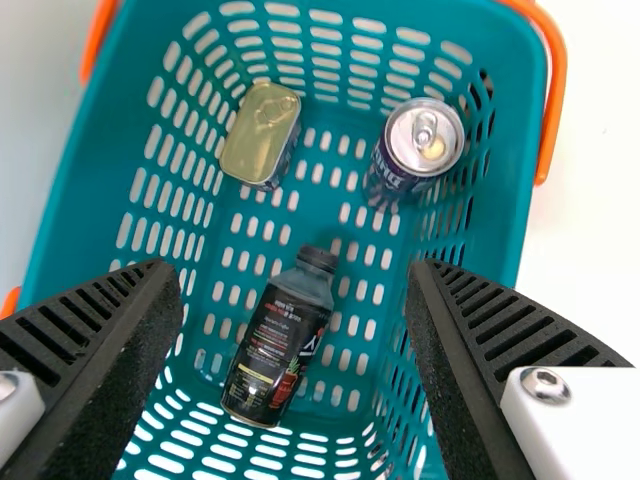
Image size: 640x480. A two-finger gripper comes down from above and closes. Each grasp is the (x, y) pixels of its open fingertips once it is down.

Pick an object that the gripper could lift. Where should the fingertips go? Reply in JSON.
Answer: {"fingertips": [[244, 310], [329, 349]]}

